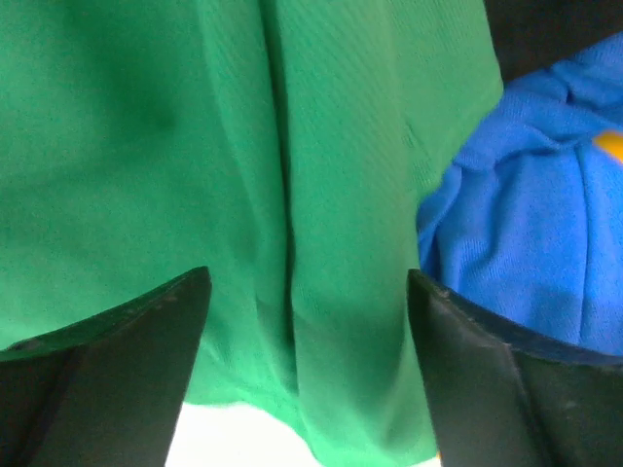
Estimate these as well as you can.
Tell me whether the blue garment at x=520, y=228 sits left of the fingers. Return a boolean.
False
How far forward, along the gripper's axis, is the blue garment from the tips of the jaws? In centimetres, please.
4.9 centimetres forward.
